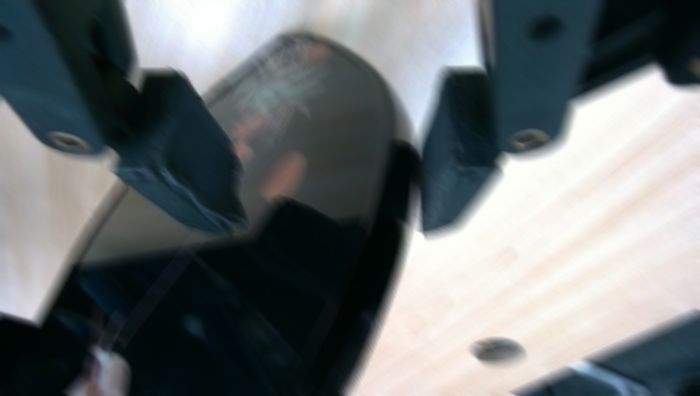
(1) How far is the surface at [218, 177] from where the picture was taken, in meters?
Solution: 0.094 metres
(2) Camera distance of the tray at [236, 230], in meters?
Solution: 0.106 metres
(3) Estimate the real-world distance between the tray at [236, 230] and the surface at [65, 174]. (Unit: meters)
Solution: 0.236 metres
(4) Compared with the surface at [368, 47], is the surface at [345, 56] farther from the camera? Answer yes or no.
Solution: no
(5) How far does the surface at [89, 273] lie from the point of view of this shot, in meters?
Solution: 0.152 metres
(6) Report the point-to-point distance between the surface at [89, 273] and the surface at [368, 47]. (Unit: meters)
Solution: 0.169 metres
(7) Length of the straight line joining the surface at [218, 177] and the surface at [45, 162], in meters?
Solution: 0.246 metres
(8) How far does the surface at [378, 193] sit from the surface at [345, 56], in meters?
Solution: 0.067 metres
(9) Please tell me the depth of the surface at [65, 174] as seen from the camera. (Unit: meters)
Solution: 0.260 metres
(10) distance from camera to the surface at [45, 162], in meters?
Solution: 0.255 metres
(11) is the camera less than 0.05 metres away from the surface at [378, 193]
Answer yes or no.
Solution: no
